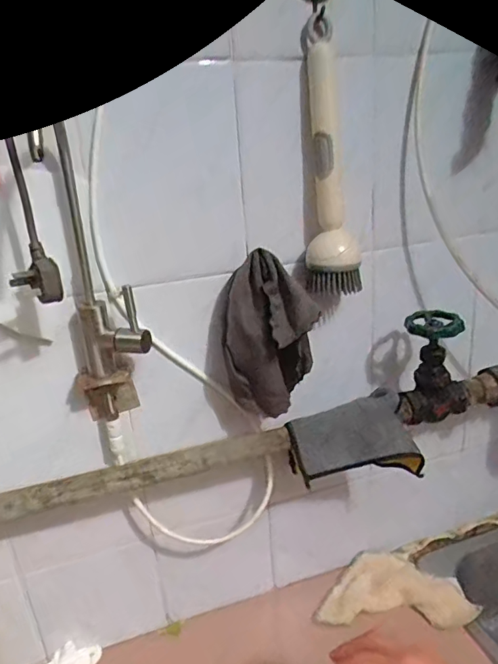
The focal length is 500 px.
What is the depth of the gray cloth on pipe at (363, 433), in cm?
54.5
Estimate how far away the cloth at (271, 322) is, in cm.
49.9
